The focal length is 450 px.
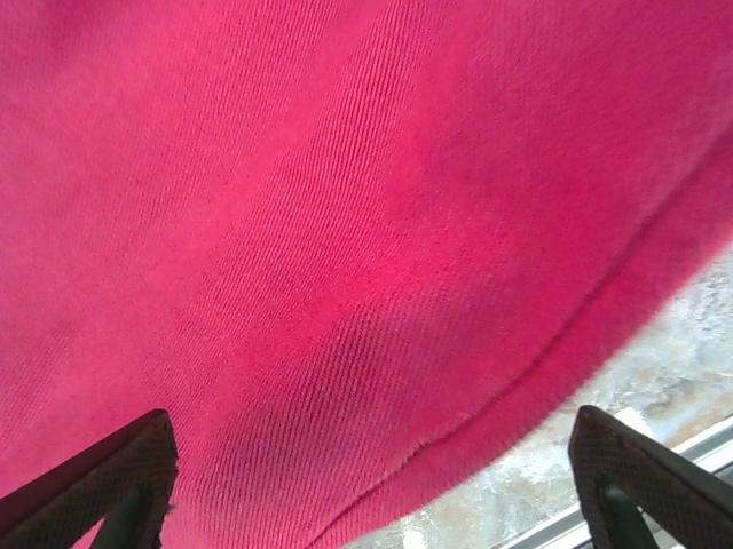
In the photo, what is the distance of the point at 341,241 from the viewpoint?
152 mm

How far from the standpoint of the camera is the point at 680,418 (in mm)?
181

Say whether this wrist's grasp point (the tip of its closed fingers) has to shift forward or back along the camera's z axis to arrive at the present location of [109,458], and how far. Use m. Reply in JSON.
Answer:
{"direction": "back", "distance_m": 0.023}

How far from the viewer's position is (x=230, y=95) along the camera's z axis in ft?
0.471

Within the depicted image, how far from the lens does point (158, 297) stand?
15.9 cm

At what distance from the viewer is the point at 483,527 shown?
7.46 inches

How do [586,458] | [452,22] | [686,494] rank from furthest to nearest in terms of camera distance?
[452,22]
[586,458]
[686,494]

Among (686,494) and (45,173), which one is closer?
(686,494)

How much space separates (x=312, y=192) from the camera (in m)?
0.150

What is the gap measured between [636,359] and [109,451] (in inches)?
7.02

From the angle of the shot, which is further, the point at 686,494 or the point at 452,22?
the point at 452,22

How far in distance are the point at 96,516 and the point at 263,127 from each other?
0.381 ft

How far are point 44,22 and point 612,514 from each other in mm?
195

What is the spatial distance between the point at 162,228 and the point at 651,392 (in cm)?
19.6

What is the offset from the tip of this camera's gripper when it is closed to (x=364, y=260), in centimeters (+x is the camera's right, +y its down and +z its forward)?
(-0.2, -3.9, 5.6)

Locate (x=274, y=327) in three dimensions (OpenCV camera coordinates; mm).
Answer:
(-32, 17, 157)

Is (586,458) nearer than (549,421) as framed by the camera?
Yes

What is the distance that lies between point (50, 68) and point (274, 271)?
94 mm

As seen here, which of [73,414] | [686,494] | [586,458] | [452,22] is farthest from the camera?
[73,414]

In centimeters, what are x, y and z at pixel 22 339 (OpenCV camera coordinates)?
(-12.4, 2.2, 16.0)

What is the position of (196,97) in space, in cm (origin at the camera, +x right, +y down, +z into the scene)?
(-5.4, -5.8, 14.3)

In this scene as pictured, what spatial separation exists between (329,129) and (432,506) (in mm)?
154

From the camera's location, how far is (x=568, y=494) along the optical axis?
0.616 feet

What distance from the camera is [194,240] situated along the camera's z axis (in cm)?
15.4

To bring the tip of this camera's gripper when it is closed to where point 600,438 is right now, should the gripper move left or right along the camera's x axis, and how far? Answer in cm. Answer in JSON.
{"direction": "right", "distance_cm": 4.2}

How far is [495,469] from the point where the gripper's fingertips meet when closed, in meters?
0.111

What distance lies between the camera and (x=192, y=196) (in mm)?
151
